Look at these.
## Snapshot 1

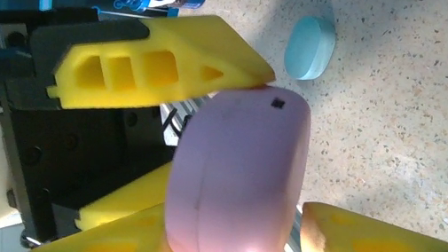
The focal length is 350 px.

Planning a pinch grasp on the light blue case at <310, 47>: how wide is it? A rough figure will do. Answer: 42 mm
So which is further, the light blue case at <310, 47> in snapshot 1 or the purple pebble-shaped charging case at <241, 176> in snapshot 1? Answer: the light blue case
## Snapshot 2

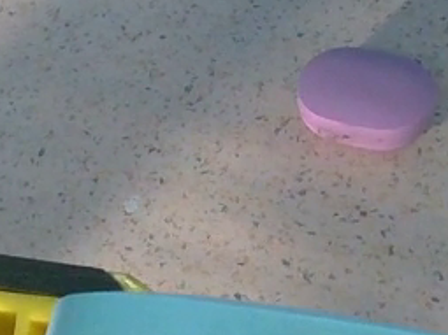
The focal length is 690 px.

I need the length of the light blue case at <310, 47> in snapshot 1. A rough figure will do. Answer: 60 mm
